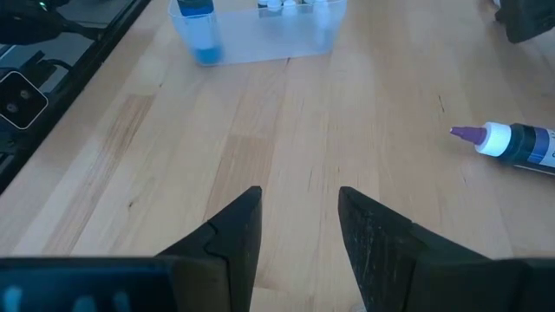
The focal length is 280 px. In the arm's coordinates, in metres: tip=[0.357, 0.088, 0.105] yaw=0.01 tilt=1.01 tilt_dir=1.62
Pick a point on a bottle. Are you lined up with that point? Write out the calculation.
Bottle: at (519, 143)
Where the gripper would land, going straight down: (299, 276)
Gap right in the picture ≈ 0.177 m
Gap up in the picture ≈ 0.088 m
Picture right, in the arm's axes = (cos(yaw), sin(yaw)) = (cos(0.01), sin(0.01)) = (1.000, 0.010)
Picture up, in the arm's axes = (-sin(yaw), cos(yaw)) = (-0.010, 1.000)
Move = gap right * picture right + gap up * picture up = 0.177 * (1.000, 0.010) + 0.088 * (-0.010, 1.000) = (0.176, 0.090) m
Target = tip + move = (0.357, 0.088) + (0.176, 0.090) = (0.533, 0.178) m
Distance to move = sqrt(0.176^2 + 0.090^2) = 0.198 m
Lined up (within 0.02 m)? 0.198 >= 0.02, so no
